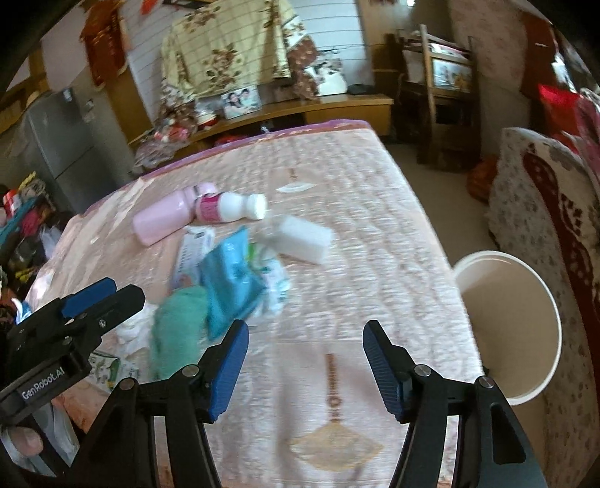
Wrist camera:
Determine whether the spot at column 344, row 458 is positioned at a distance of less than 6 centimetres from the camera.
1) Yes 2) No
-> 2
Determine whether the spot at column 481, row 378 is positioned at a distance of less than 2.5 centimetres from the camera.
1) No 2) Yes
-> 1
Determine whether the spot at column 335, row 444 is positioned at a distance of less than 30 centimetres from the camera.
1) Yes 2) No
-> 1
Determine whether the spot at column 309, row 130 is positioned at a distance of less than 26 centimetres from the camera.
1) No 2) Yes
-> 1
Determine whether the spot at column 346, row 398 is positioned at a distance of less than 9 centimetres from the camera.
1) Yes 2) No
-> 2
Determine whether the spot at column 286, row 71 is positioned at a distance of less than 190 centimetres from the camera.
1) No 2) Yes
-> 2
